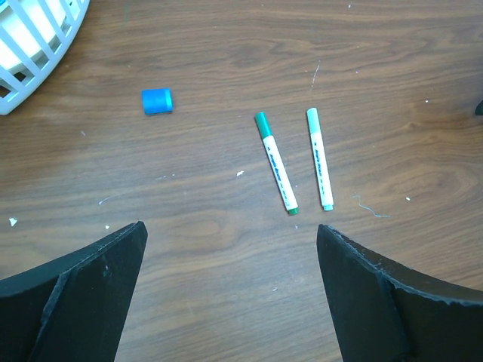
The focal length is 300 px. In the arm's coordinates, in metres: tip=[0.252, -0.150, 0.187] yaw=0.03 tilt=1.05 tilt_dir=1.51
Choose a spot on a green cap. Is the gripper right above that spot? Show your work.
Green cap: pixel (262, 122)
Where the gripper would land: (212, 238)
Offset right in the picture ≈ 0.054 m
Offset up in the picture ≈ 0.130 m
Picture right, in the arm's axes = (cos(yaw), sin(yaw)) = (cos(0.03), sin(0.03)) = (1.000, 0.030)
Picture up, in the arm's axes = (-sin(yaw), cos(yaw)) = (-0.030, 1.000)
Move = offset right × picture right + offset up × picture up = 0.054 × (1.000, 0.030) + 0.130 × (-0.030, 1.000) = (0.050, 0.132) m
Goal = tip + move = (0.252, -0.150) + (0.050, 0.132) = (0.302, -0.018) m
Length of the move = √(0.050² + 0.132²) = 0.141 m
Lined up (within 0.02 m)? 0.141 ≥ 0.02, so no
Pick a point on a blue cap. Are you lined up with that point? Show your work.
Blue cap: pixel (156, 99)
Where the gripper would land: (212, 238)
Offset right in the picture ≈ -0.064 m
Offset up in the picture ≈ 0.145 m
Picture right, in the arm's axes = (cos(yaw), sin(yaw)) = (cos(0.03), sin(0.03)) = (1.000, 0.030)
Picture up, in the arm's axes = (-sin(yaw), cos(yaw)) = (-0.030, 1.000)
Move = offset right × picture right + offset up × picture up = -0.064 × (1.000, 0.030) + 0.145 × (-0.030, 1.000) = (-0.068, 0.143) m
Goal = tip + move = (0.252, -0.150) + (-0.068, 0.143) = (0.184, -0.007) m
Length of the move = √((-0.068)² + 0.143²) = 0.158 m
Lined up (within 0.02 m)? 0.158 ≥ 0.02, so no
